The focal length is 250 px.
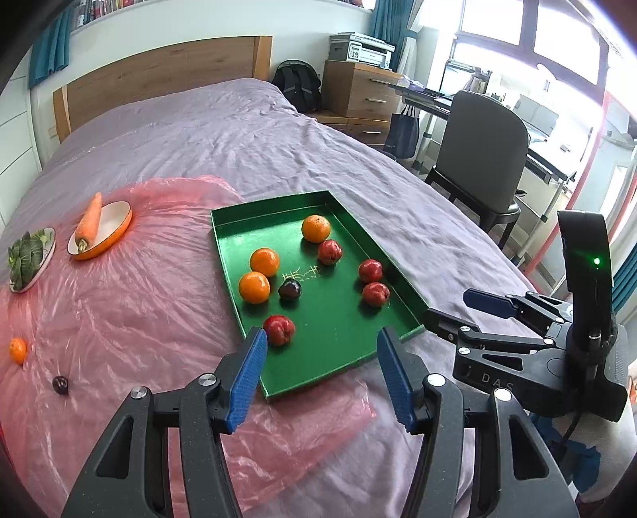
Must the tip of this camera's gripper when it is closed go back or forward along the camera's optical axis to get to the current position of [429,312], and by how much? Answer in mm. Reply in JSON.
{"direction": "forward", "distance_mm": 49}

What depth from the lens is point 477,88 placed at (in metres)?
0.998

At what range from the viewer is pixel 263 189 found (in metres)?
0.471

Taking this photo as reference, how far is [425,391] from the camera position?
0.073m

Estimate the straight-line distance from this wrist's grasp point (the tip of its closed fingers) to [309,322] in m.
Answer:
0.161

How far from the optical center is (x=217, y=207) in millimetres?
410

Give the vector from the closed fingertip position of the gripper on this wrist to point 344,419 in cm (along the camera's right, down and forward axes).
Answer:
(2.3, 10.5, 6.7)

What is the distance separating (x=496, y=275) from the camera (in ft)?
1.197

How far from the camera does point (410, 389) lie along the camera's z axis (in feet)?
0.243

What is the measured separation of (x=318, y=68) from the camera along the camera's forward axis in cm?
140.2

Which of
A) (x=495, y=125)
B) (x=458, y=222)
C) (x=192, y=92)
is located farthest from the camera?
(x=192, y=92)

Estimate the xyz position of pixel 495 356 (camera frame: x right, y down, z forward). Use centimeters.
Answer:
(10.0, 4.9, 10.6)

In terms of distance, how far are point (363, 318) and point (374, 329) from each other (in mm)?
19

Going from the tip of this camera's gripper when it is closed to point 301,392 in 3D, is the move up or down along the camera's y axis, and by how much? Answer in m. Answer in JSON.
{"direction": "down", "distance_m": 0.090}

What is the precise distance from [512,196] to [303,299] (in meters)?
1.003

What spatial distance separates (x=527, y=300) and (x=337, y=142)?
28.12 inches

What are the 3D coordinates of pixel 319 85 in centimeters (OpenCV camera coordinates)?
(0.1, -131.8, 139.8)

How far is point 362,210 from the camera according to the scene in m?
0.453

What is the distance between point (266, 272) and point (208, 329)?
0.102m

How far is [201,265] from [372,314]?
24.3 cm

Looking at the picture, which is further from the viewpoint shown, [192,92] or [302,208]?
[192,92]

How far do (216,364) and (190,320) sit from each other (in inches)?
2.58

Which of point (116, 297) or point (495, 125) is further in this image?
point (495, 125)

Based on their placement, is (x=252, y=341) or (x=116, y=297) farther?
(x=116, y=297)

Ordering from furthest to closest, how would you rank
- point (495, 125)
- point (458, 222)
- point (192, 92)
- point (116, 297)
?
point (192, 92)
point (495, 125)
point (458, 222)
point (116, 297)

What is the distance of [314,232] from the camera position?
14.27 inches

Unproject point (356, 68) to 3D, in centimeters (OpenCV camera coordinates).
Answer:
(24.2, -130.9, 118.7)
